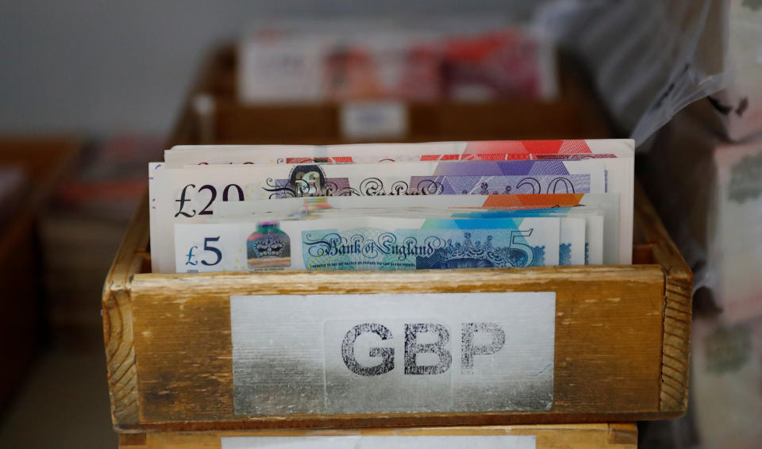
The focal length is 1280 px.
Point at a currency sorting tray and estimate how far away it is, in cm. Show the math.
Position in the image: (586, 338)
Endpoints: (106, 346), (686, 330)
Span in pixels = √((686 − 106)² + (346 − 330)²) = 580 px
Real span ≈ 18.1 cm
Depth = focal length × real span / span in pixels = 1280 × 18.1 / 580 = 39.9 cm
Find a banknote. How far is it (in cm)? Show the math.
Position in the image: (396, 151)
Endpoints: (164, 155), (631, 148)
Span in pixels = √((631 − 164)² + (155 − 148)²) = 467 px
Real span ≈ 15.4 cm
Depth = focal length × real span / span in pixels = 1280 × 15.4 / 467 = 42.2 cm
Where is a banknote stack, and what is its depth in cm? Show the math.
Position in the image: (390, 207)
Endpoints: (152, 211), (629, 199)
Span in pixels = √((629 − 152)² + (211 − 199)²) = 477 px
Real span ≈ 15.4 cm
Depth = focal length × real span / span in pixels = 1280 × 15.4 / 477 = 41.3 cm
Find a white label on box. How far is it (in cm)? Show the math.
Position in the image: (392, 354)
Endpoints: (232, 356), (552, 351)
Span in pixels = √((552 − 232)² + (356 − 351)²) = 320 px
Real span ≈ 10.0 cm
Depth = focal length × real span / span in pixels = 1280 × 10.0 / 320 = 40.0 cm
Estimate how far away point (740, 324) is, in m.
0.448
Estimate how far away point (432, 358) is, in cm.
40.0
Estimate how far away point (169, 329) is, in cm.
39.7
